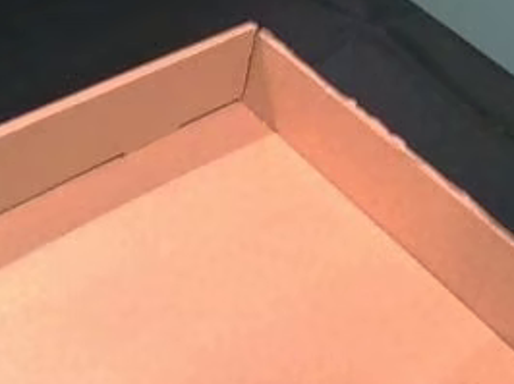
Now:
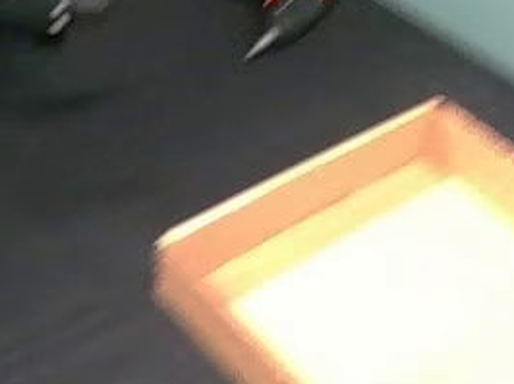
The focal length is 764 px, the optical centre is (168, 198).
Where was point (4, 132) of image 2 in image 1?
out of view
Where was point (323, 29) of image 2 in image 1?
out of view
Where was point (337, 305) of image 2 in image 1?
[62, 322]
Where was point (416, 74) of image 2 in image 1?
out of view
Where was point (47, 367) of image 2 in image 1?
out of view
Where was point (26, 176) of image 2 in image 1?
out of view
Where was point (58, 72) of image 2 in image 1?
out of view
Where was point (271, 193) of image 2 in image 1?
out of view
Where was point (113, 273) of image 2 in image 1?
out of view
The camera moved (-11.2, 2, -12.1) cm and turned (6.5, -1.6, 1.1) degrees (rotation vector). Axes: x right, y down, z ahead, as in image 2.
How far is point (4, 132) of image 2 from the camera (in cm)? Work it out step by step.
Match in image 1: out of view, so can't triangulate
Depth by eye ≈ 45.7 cm
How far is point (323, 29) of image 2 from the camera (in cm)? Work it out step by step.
Match in image 1: out of view, so can't triangulate
Depth by eye ≈ 57.0 cm
